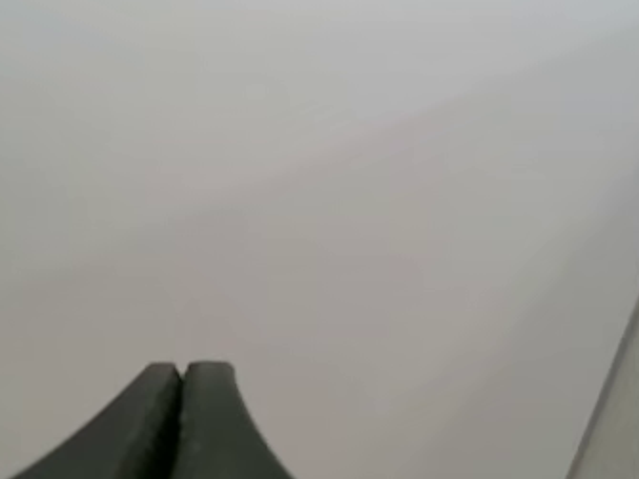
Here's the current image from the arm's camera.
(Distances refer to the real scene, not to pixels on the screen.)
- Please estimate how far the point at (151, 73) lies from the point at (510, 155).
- 25.1cm
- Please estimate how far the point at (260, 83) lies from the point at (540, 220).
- 22.8cm
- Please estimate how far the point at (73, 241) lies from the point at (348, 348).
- 20.7cm
